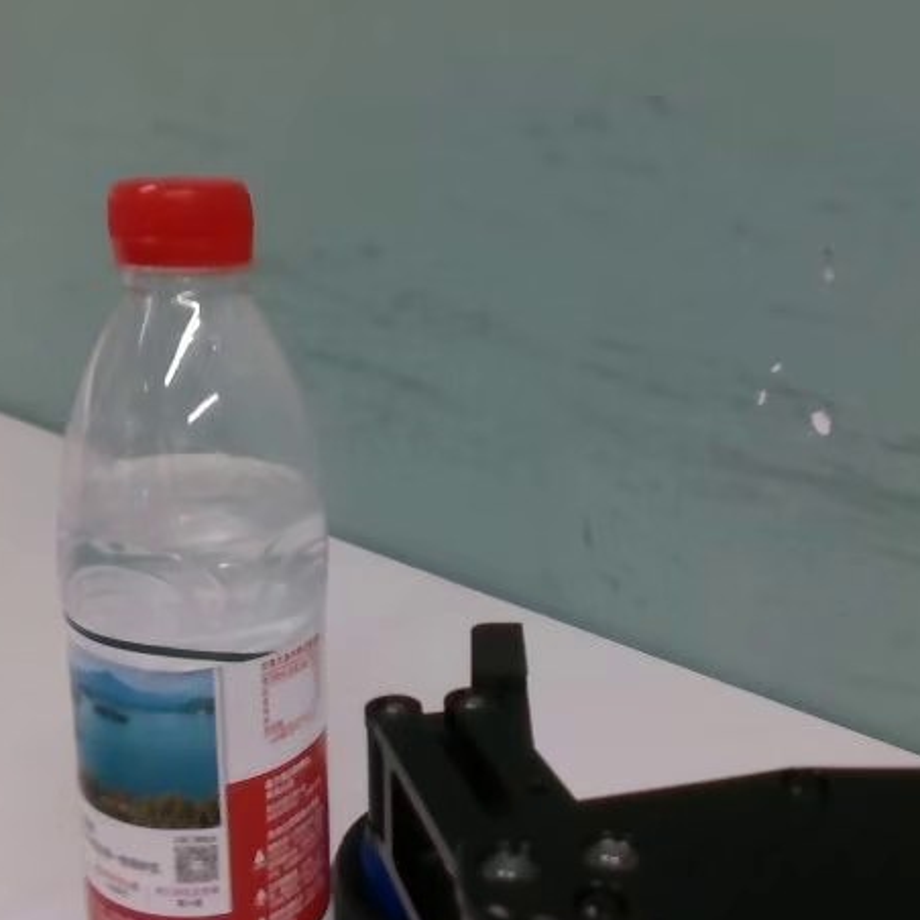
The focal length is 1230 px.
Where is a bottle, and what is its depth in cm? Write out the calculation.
Location: (192, 524)
Edges: (60, 562), (324, 559)
Apparent size = sqrt((324 - 60)**2 + (562 - 559)**2) = 264 px
Physical size ~ 6.1 cm
Depth = focal length * physical size / apparent size = 1230 * 6.1 / 264 = 28.4 cm
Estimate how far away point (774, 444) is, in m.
0.508
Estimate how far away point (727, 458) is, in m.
0.523
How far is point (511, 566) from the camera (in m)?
0.616
